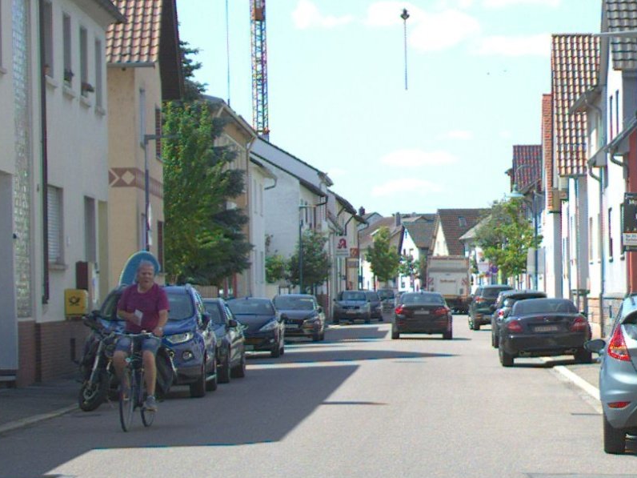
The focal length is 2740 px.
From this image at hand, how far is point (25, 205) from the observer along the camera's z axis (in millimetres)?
42996

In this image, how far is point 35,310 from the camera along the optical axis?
141 feet

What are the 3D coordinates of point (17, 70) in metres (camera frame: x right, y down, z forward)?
(-4.44, -2.46, 40.94)

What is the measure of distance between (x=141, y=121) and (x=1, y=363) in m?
18.0

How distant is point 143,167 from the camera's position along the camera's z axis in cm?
6031

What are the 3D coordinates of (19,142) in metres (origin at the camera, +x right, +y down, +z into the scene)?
(-4.45, -1.41, 41.24)

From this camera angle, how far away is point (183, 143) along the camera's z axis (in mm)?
69312

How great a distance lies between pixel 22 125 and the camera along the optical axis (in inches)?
1633

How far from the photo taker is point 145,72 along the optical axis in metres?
60.4

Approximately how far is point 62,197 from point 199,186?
94.0 ft

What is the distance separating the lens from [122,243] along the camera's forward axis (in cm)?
5328

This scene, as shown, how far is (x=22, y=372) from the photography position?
4297 centimetres

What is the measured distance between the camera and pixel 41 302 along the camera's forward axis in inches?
1694

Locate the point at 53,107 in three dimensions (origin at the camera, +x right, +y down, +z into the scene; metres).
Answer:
(-4.30, -2.12, 45.02)
